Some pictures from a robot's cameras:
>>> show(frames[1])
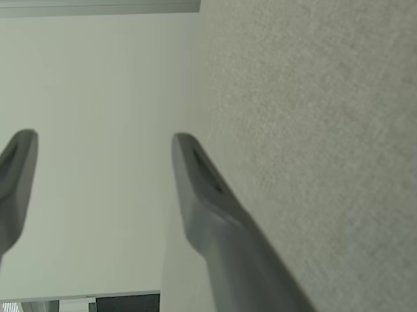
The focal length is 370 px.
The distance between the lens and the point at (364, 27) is 164 millimeters.
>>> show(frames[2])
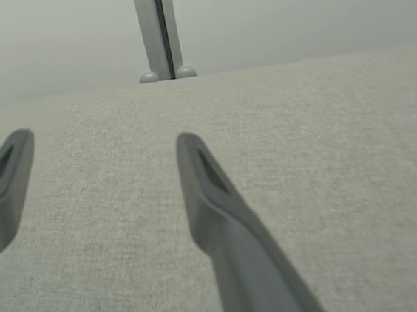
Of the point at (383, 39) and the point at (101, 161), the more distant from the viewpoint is the point at (383, 39).
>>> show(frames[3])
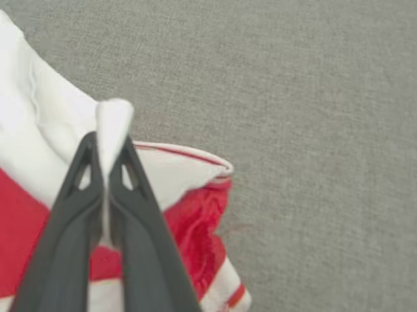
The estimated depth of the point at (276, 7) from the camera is 265 millimeters.
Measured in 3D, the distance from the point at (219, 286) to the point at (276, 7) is 195 millimeters.
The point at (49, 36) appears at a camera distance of 218 millimeters.
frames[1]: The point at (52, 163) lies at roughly 831 millimeters from the camera.
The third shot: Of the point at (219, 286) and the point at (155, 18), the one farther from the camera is the point at (155, 18).
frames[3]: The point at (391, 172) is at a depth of 216 millimeters.
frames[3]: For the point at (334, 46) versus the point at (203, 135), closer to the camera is the point at (203, 135).
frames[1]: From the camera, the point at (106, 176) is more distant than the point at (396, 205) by 742 millimeters.
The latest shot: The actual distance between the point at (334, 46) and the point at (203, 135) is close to 111 millimeters.
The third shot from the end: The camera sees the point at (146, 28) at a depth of 683 millimeters.
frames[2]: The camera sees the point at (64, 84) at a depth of 708 millimeters.
